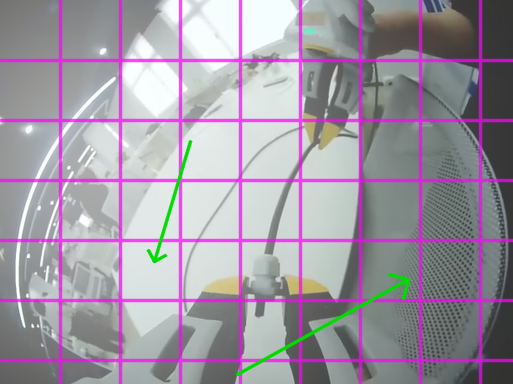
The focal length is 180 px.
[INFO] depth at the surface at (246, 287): 0.098 meters.
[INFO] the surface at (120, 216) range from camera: 1.075 meters.
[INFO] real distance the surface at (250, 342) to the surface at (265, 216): 0.285 meters.
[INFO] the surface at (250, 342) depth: 0.249 meters.
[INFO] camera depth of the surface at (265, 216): 0.412 meters.
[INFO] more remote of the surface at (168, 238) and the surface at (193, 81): The surface at (193, 81).
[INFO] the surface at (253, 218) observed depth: 0.428 meters.
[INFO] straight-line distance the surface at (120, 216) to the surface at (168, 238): 0.885 meters.
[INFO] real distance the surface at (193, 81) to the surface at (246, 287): 3.096 meters.
